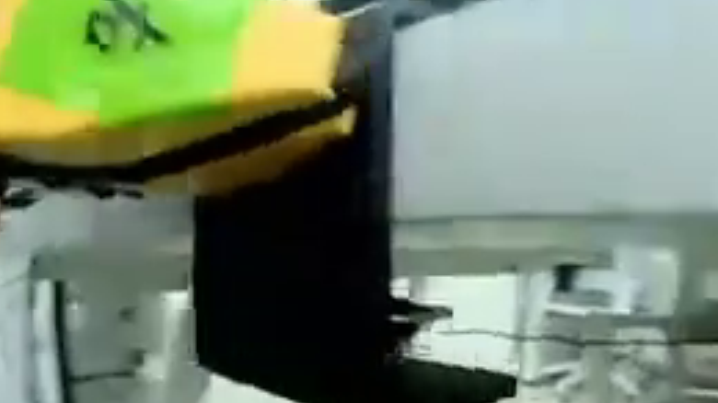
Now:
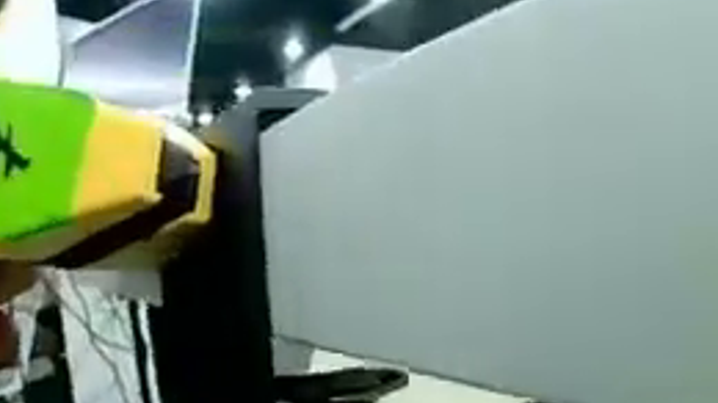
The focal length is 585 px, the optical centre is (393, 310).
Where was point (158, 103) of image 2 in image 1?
hidden
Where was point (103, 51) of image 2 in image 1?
hidden
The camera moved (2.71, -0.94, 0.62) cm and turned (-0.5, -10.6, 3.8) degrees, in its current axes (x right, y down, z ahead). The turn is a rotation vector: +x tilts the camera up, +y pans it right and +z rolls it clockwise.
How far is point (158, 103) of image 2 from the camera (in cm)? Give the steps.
In image 1: hidden, so can't triangulate
Depth by eye ≈ 76.3 cm
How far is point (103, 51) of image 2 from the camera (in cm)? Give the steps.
In image 1: hidden, so can't triangulate
Depth by eye ≈ 82.5 cm
